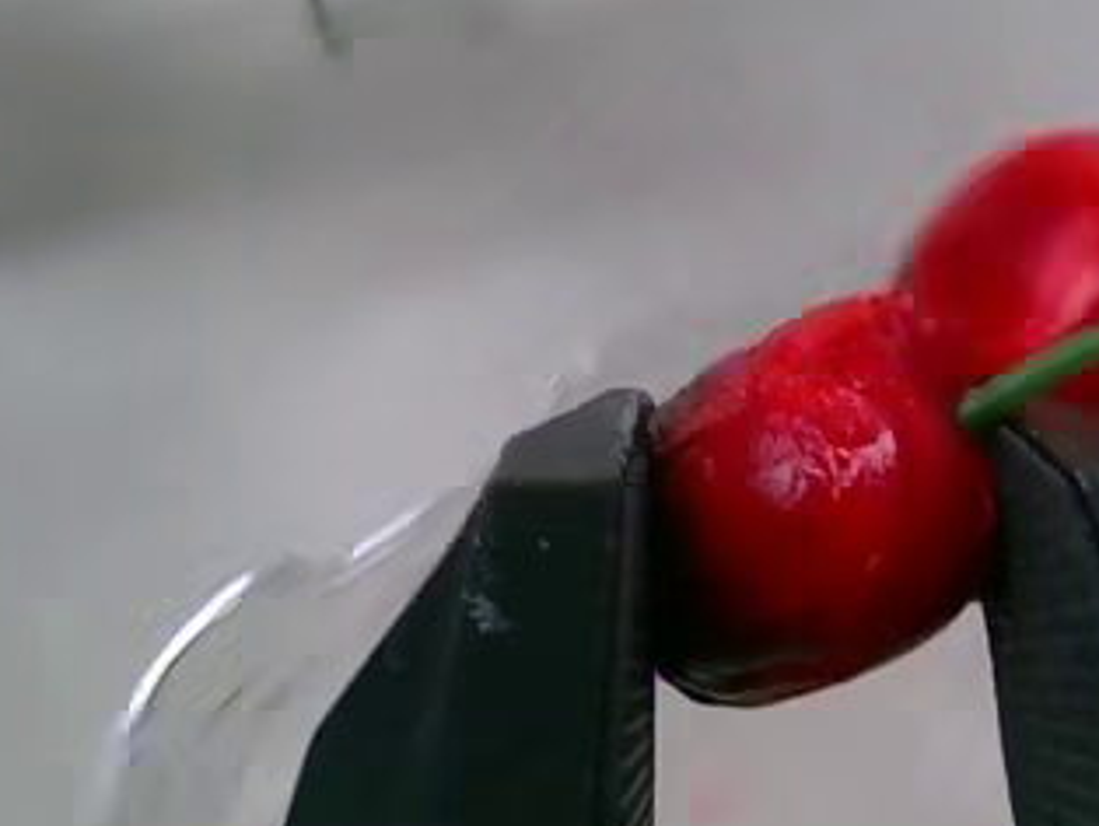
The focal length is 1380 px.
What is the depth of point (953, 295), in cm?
9.7
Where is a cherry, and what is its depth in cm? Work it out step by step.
Pixel: (824, 491)
Edges: (722, 366), (873, 662)
Size in the image = sqrt((873 - 722)**2 + (662 - 366)**2) = 332 px
Physical size ~ 2.1 cm
Depth = focal length * physical size / size in the image = 1380 * 2.1 / 332 = 8.7 cm
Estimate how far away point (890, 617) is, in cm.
8.3
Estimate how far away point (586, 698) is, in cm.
6.3
